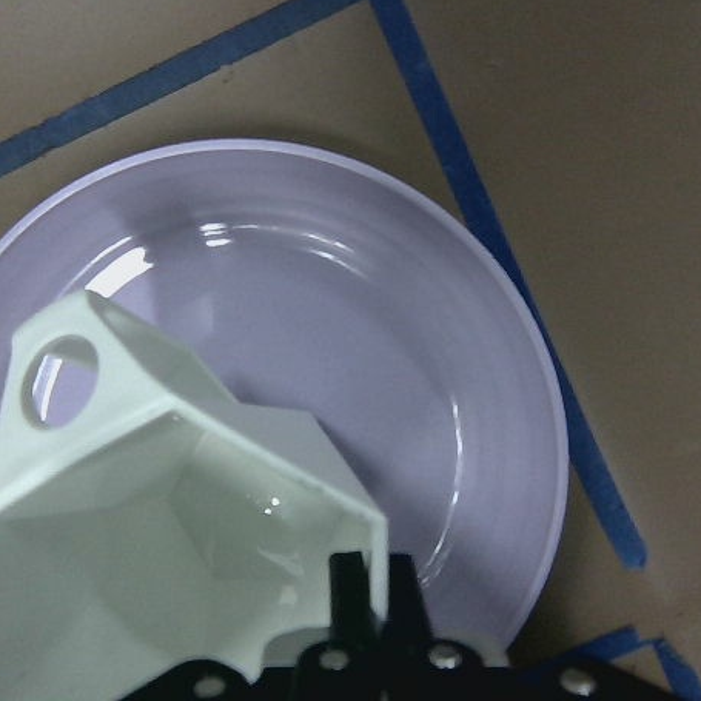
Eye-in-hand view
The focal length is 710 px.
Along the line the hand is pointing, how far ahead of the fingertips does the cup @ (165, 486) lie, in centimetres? 6.0 centimetres
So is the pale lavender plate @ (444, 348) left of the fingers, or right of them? right
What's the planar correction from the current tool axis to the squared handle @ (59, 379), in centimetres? 9.7 centimetres to the left / 3.5 centimetres up
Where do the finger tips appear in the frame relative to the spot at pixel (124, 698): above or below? above
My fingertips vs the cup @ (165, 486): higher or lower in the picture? lower
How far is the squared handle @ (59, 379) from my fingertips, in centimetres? 12.7 centimetres
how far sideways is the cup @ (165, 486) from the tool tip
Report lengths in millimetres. 61 millimetres to the left
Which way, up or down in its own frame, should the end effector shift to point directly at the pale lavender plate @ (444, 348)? up
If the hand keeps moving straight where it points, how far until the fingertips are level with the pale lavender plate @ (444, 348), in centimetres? 7.3 centimetres
